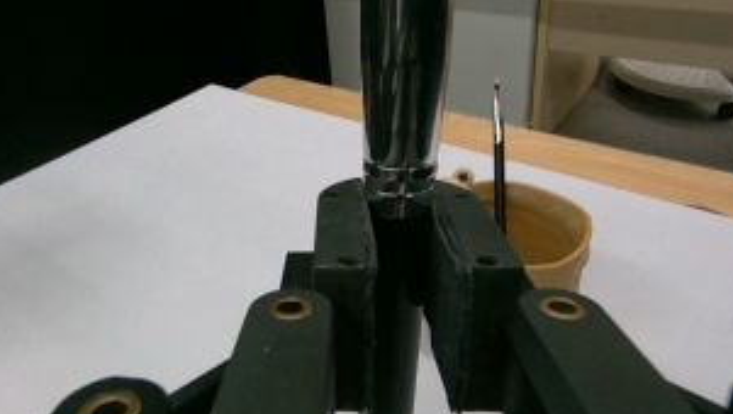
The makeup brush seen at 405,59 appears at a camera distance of 0.072 metres.
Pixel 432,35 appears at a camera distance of 0.071 metres.
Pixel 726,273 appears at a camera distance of 0.331 metres.
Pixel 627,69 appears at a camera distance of 1.836 metres.
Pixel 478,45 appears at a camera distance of 1.545 metres.
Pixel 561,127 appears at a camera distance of 1.745 metres.
